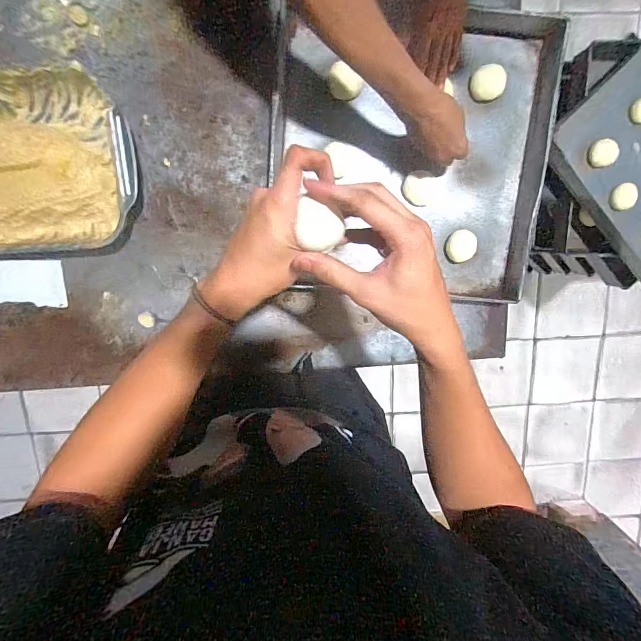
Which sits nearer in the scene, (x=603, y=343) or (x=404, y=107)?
(x=404, y=107)

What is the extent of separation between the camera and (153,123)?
24.40 inches

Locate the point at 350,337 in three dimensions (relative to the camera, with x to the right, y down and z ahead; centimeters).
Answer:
(5.9, 3.2, 70.0)

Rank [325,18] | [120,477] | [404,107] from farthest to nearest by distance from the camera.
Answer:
[404,107]
[325,18]
[120,477]

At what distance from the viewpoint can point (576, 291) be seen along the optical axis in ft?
4.477

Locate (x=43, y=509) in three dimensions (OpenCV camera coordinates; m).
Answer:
(-0.222, 0.152, 0.300)

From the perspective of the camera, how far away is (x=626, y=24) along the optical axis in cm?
124.3

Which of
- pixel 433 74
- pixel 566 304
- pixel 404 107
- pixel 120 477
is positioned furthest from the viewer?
pixel 566 304

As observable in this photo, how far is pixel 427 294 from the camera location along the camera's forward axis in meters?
0.297

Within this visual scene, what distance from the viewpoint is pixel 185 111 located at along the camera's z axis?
0.619 metres

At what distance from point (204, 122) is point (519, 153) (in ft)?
1.835

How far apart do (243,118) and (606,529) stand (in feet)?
6.202

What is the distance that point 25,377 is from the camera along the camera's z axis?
2.349 ft

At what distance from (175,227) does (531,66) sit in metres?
0.692

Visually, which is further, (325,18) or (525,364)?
(525,364)

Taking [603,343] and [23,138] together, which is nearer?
[23,138]

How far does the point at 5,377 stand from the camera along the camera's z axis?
2.353 feet

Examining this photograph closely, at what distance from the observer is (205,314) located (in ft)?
1.071

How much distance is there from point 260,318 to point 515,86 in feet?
2.024

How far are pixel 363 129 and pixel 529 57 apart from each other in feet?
1.025

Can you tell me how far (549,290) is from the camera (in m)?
1.378

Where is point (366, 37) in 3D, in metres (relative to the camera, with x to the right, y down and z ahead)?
(0.057, -0.346, 0.433)

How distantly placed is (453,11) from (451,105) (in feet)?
0.616
